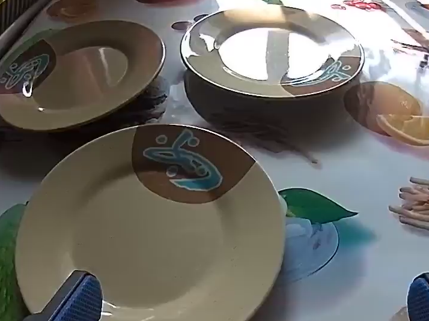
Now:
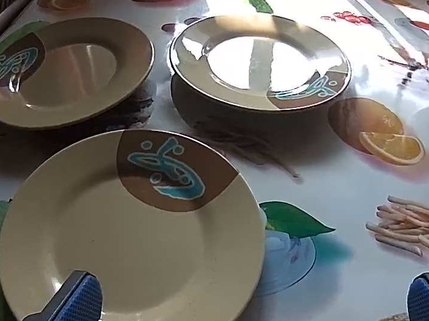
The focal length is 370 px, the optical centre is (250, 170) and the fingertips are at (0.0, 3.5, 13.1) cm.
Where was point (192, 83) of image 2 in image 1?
[205, 76]
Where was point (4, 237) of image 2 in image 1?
[21, 240]
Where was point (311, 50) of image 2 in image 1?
[322, 36]
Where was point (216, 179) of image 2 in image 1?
[233, 169]
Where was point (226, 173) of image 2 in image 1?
[243, 162]
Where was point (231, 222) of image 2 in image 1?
[250, 211]
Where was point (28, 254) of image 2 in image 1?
[46, 254]
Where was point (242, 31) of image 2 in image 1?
[252, 23]
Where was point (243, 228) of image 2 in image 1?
[262, 217]
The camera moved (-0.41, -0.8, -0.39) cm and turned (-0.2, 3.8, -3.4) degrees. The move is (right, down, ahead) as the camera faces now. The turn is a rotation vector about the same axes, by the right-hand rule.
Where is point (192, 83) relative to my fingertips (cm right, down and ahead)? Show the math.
In image 1: (205, 76)
Lens distortion: small
Without the rotation = (205, 76) rotated by (0.2, -3.8, 3.4) degrees = (186, 70)
Disparity in y = 70 - 83 = -13 px
Pixels from centre = 70 - 170 = -100 px
Depth = (focal length × move down - pixels from centre × move ahead) / disparity = (370 × (-0.8) - (-100) × (-0.39)) / (-13) = (-296 - 39) / (-13) = -335 / (-13) = 25.8 cm
Right of the camera ≈ -4.2 cm
Down from the camera ≈ -6.3 cm
From the fingertips = (right, down, depth) - fingertips = (-4.2, -6.3, 25.8) - (0.0, 3.5, 13.1) = (-4.2, -9.8, 12.7) cm
Would the fingertips close on that exact spot? no
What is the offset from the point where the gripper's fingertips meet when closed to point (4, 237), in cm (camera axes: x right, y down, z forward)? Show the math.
In image 1: (21, 240)
Lens distortion: too large to triangulate
Depth ≈ 16.8 cm
Right of the camera ≈ -13.5 cm
Down from the camera ≈ 3.7 cm
From the fingertips = (right, down, depth) - fingertips = (-13.5, 3.7, 16.8) - (0.0, 3.5, 13.1) = (-13.5, 0.2, 3.7) cm
Would the fingertips close on that exact spot? no
